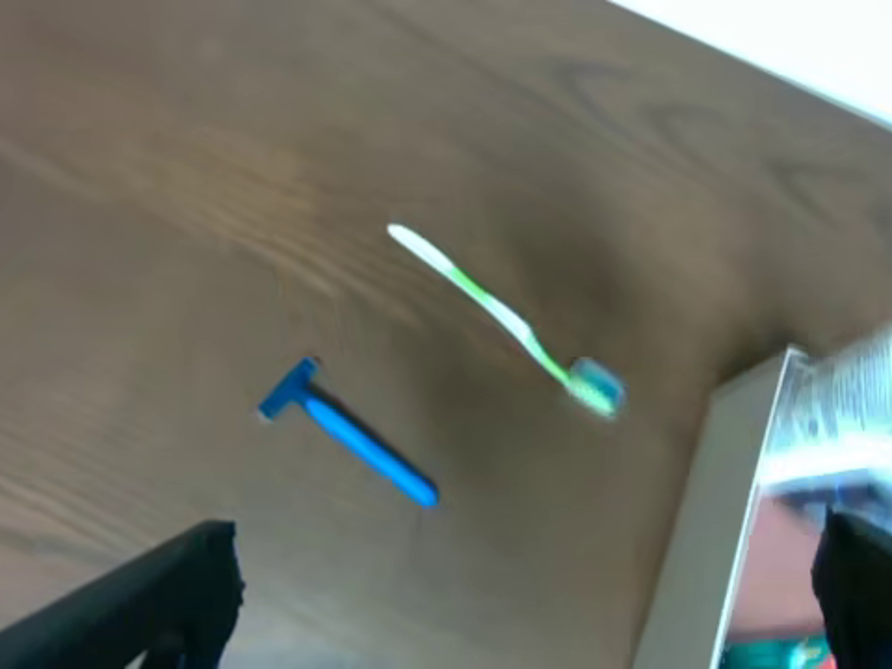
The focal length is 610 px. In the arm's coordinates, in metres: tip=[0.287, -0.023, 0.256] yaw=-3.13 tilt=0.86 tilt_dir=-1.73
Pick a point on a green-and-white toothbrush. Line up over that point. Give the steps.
Green-and-white toothbrush: at (588, 380)
Where the gripper would land: (418, 570)
Gap right in the picture: about 0.099 m
Gap up in the picture: about 0.117 m
Picture right, in the arm's axes = (cos(yaw), sin(yaw)) = (cos(-3.13), sin(-3.13)) = (-1.000, -0.012)
Picture up, in the arm's axes = (-sin(yaw), cos(yaw)) = (0.012, -1.000)
Move = gap right * picture right + gap up * picture up = 0.099 * (-1.000, -0.012) + 0.117 * (0.012, -1.000) = (-0.098, -0.118) m
Target = tip + move = (0.287, -0.023) + (-0.098, -0.118) = (0.189, -0.141) m
Length of the move = sqrt((-0.098)^2 + (-0.118)^2) = 0.153 m
Lined up already (within 0.02 m)? 0.153 >= 0.02, so no
